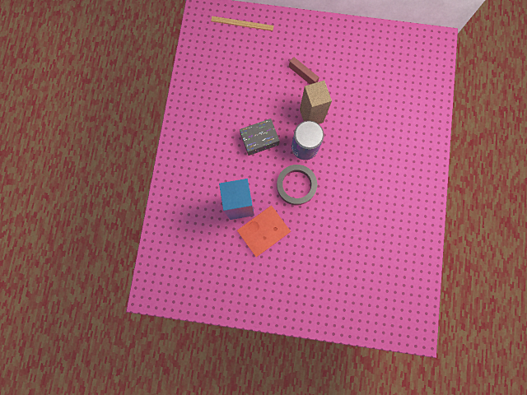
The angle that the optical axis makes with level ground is 80 degrees.
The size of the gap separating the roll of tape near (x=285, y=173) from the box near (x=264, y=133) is 69 mm.
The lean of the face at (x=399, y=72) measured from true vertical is 90 degrees.
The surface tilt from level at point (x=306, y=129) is 0 degrees.
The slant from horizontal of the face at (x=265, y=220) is 0 degrees.
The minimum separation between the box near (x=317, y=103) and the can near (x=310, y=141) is 17 mm.
